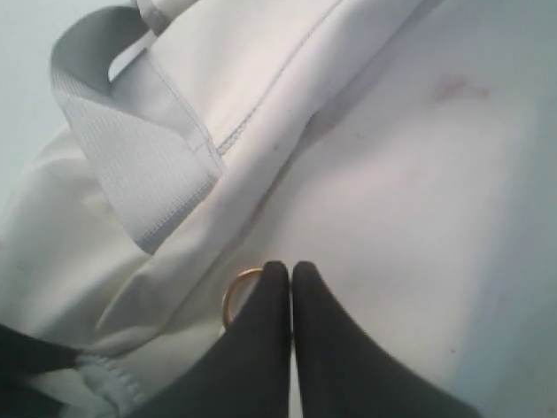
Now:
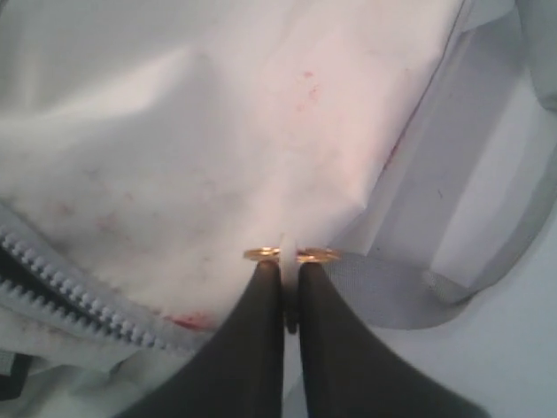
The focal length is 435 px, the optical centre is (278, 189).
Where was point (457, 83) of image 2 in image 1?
out of view
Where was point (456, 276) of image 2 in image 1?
out of view
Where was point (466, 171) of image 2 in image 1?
out of view
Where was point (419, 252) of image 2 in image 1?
out of view
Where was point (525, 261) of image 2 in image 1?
out of view
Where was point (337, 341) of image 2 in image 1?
on the gripper
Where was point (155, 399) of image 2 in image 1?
on the gripper
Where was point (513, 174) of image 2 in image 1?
out of view
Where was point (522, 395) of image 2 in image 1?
out of view
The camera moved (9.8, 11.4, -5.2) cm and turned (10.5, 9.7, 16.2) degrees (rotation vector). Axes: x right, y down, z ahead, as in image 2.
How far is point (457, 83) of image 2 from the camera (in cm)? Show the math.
Match in image 1: out of view, so can't triangulate
Depth: about 30.1 cm
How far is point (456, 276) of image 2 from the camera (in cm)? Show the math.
Match in image 1: out of view, so can't triangulate
Depth: about 26.7 cm
